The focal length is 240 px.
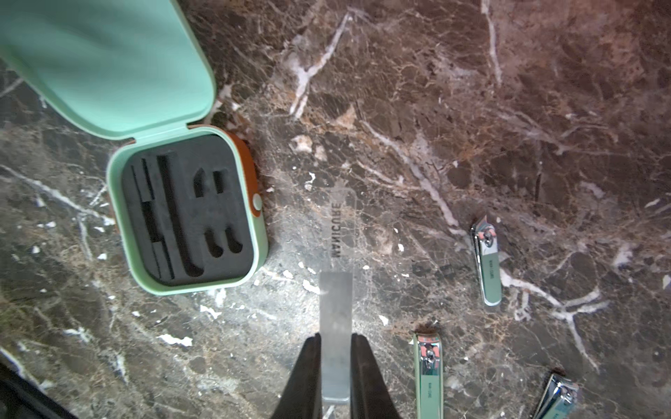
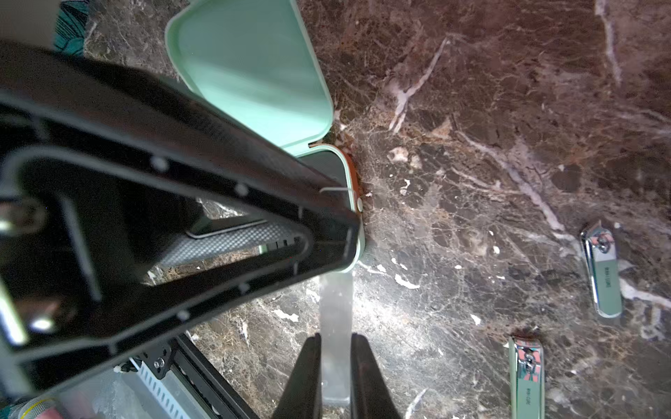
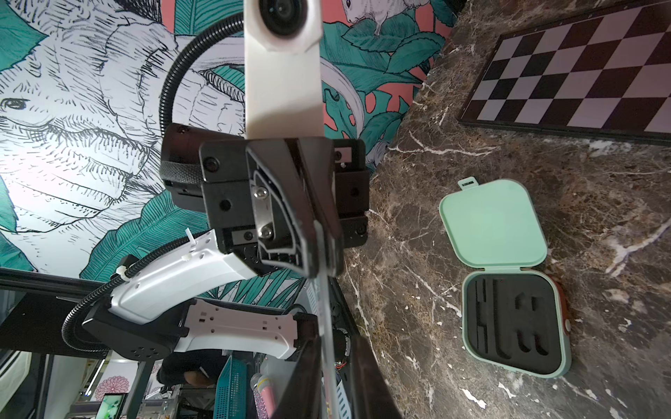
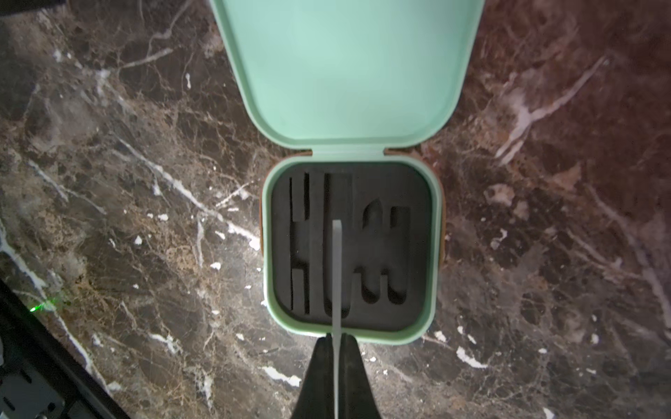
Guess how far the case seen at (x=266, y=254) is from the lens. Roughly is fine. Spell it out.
fifteen centimetres

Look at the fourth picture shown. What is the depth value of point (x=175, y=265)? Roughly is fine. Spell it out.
eighteen centimetres

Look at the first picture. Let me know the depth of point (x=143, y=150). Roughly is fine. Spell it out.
seventeen centimetres

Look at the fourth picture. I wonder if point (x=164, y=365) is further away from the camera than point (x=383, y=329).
yes

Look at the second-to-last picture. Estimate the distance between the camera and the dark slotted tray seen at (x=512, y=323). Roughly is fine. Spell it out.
twenty-nine centimetres

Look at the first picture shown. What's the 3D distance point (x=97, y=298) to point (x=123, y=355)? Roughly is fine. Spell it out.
five centimetres

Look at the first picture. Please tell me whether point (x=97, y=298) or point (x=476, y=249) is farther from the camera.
point (x=97, y=298)

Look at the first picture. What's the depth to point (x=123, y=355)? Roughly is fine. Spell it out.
twenty-one centimetres

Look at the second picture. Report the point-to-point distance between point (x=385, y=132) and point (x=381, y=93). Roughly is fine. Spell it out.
three centimetres

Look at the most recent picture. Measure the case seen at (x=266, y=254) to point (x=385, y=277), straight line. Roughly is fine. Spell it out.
eight centimetres

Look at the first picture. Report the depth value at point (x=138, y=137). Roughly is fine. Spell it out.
seventeen centimetres

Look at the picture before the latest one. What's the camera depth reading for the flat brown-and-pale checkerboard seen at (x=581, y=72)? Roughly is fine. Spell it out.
twenty-nine centimetres

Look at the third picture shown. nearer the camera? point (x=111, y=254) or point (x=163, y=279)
point (x=163, y=279)

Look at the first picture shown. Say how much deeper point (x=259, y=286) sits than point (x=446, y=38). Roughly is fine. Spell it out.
four centimetres

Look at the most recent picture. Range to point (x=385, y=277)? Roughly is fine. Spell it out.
fifteen centimetres

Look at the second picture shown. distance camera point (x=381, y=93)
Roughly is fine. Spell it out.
twenty centimetres

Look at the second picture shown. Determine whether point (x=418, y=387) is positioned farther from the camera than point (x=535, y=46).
yes

